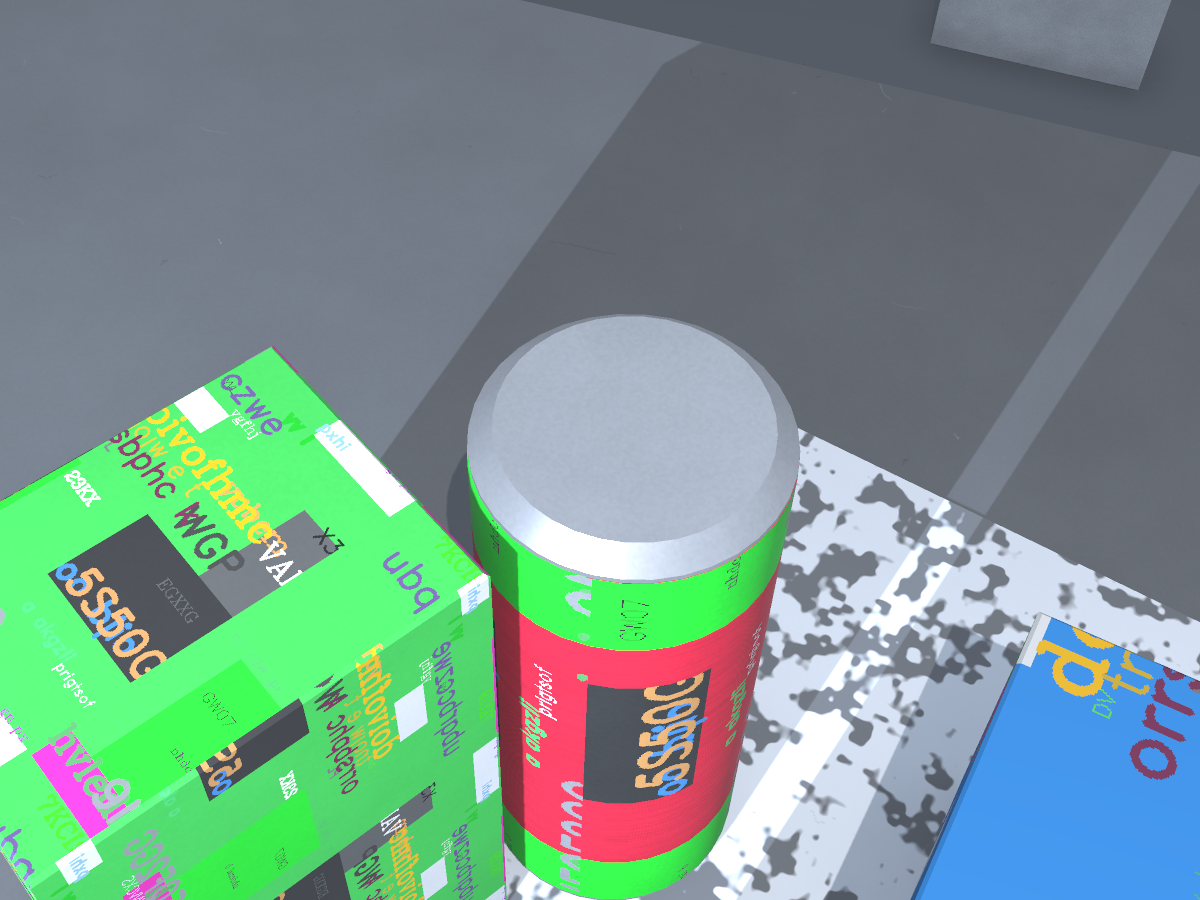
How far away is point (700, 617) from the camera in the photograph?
0.857 ft

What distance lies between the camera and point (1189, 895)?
279 millimetres

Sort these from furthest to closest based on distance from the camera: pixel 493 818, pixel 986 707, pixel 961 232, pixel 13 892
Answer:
pixel 961 232, pixel 986 707, pixel 13 892, pixel 493 818

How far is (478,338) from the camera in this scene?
0.447 m

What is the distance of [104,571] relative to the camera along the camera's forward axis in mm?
247

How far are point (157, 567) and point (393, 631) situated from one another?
1.47 inches

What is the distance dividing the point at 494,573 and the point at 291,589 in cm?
3.7

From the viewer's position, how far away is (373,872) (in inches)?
11.50

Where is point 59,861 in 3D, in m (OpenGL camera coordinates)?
(-0.072, -0.054, -0.220)

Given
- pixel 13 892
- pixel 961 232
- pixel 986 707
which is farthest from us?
pixel 961 232

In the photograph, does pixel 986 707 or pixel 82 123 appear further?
pixel 82 123

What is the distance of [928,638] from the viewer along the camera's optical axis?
1.293 feet

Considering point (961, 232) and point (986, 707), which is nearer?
point (986, 707)

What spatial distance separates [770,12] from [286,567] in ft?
4.801

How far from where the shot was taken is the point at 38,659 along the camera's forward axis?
9.35 inches

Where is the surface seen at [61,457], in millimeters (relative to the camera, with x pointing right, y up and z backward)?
(-136, -2, -420)

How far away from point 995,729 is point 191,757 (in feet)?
0.474

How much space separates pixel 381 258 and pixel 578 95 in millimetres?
88

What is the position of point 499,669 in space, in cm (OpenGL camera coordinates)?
(-1.8, -3.9, -29.3)

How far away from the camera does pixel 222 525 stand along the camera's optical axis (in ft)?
0.827

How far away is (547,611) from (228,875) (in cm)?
6.3

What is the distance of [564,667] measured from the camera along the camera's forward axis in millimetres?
274

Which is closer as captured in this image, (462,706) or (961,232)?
(462,706)
